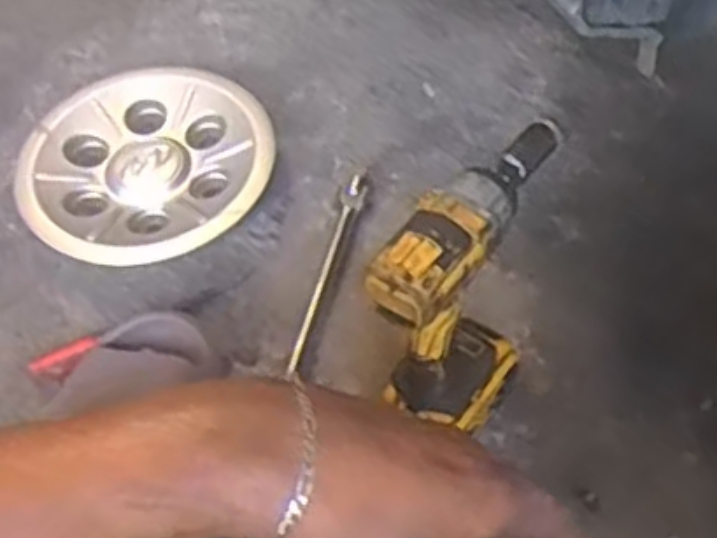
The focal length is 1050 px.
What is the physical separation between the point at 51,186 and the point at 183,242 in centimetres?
16.1

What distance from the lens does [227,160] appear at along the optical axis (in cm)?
106.8

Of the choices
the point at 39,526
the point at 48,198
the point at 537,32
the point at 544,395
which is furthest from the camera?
the point at 537,32

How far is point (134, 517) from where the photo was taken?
0.995 ft

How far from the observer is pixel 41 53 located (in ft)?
4.05

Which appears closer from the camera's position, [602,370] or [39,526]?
[39,526]

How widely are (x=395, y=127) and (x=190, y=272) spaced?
10.77 inches

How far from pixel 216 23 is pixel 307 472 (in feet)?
3.31

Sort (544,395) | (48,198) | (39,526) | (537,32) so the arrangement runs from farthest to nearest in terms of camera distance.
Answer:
(537,32) > (48,198) > (544,395) > (39,526)

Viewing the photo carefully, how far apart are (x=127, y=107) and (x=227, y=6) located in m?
0.23

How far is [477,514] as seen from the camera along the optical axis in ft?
1.12

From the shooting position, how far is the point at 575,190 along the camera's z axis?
1.07m

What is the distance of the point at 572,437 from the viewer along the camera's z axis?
2.959 ft

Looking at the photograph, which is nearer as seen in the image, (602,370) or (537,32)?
(602,370)

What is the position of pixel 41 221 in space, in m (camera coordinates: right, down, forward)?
(-0.304, -0.045, 1.010)

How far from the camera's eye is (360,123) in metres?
1.12

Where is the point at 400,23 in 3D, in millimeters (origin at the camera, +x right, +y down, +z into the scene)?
(48, -282, 1212)

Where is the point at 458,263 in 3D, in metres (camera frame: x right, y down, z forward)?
(0.068, -0.004, 0.720)

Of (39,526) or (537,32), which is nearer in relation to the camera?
(39,526)

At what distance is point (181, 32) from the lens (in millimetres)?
1233

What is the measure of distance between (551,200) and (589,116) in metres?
0.13

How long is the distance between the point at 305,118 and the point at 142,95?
172 millimetres

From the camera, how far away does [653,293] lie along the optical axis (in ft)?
3.29
